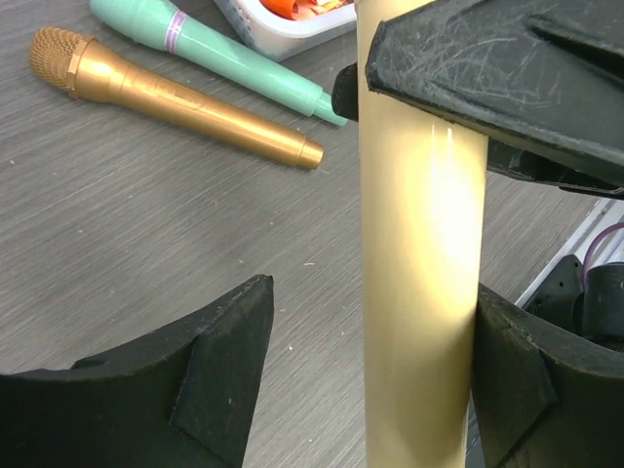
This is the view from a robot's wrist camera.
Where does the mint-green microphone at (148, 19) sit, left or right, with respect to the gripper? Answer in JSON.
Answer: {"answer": "left"}
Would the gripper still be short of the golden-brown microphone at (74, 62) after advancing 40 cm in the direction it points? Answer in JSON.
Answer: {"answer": false}
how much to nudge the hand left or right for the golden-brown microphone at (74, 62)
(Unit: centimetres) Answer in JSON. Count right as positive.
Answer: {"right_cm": -21.5}
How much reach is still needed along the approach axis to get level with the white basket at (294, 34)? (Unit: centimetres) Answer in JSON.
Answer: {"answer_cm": 24.2}
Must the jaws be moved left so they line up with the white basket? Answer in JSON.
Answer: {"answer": true}
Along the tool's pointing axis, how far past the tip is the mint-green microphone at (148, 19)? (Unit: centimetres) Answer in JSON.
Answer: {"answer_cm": 27.7}
